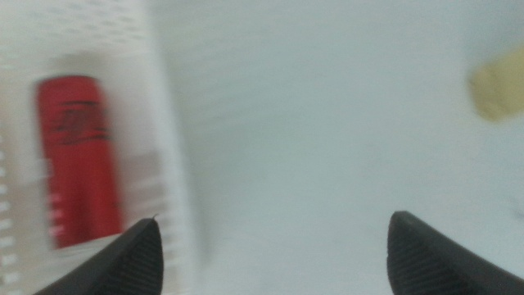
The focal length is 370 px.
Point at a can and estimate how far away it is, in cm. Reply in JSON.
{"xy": [78, 160], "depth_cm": 31.1}
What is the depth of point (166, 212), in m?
0.356
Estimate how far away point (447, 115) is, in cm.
37.8
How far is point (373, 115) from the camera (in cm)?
37.7
